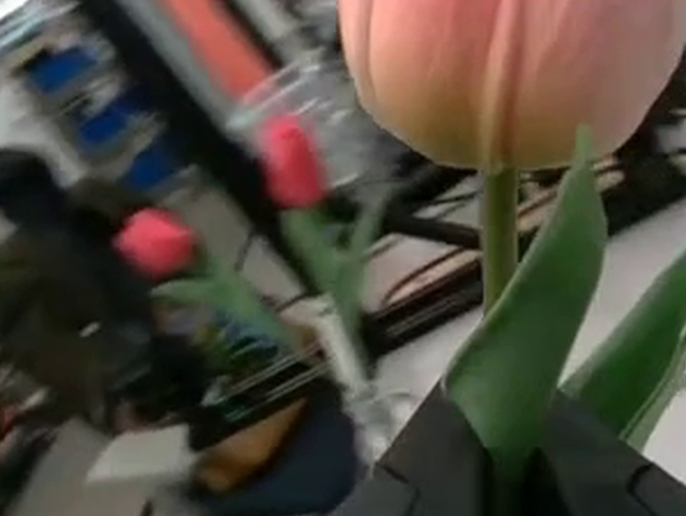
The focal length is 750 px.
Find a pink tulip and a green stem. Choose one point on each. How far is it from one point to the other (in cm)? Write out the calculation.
Pink tulip: at (288, 153), depth ≈ 47.2 cm
Green stem: at (498, 183), depth ≈ 9.5 cm
Gap in the image plane ≈ 11.3 cm
Depth gap = 47.2 - 9.5 = 37.7 cm
Distance = √(gap in the image plane² + depth gap²) = √(11.3² + 37.7²) = 39.4 cm
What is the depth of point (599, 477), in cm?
7.1
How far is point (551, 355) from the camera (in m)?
0.09
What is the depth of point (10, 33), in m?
3.91
